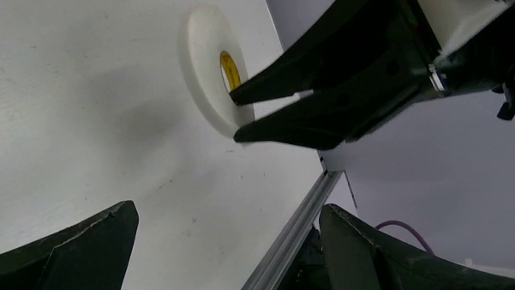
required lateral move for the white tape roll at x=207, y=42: left
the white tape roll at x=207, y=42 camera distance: 21.7 cm
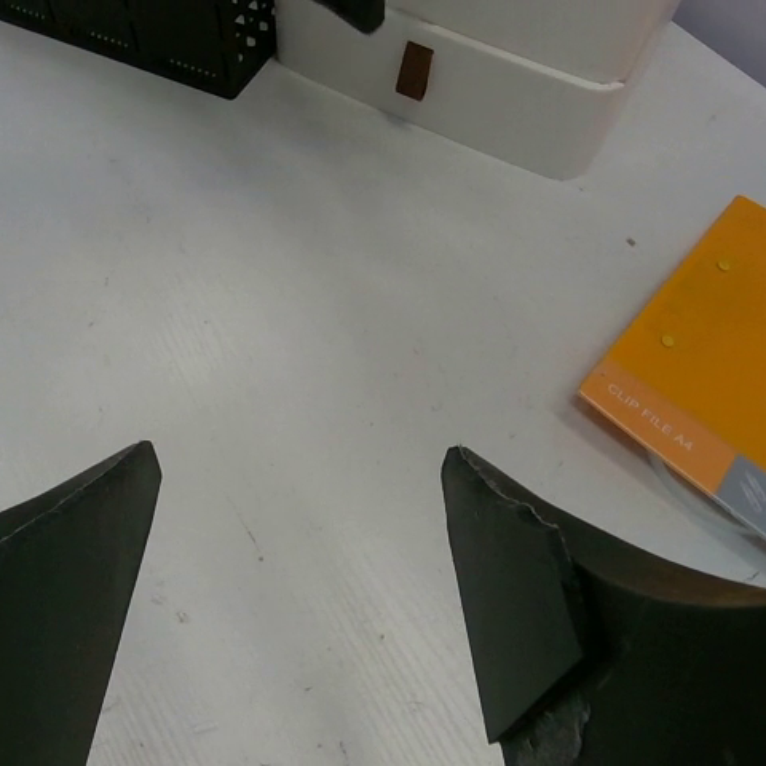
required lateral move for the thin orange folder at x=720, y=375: right
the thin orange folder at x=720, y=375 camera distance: 36.1 cm
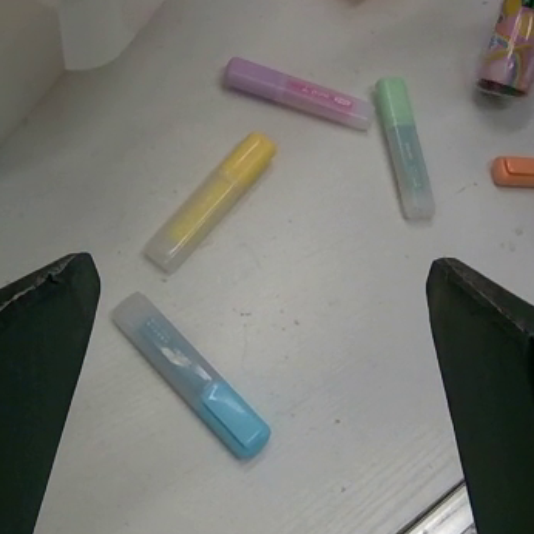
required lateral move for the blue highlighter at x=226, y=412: left
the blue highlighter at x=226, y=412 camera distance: 34.4 cm
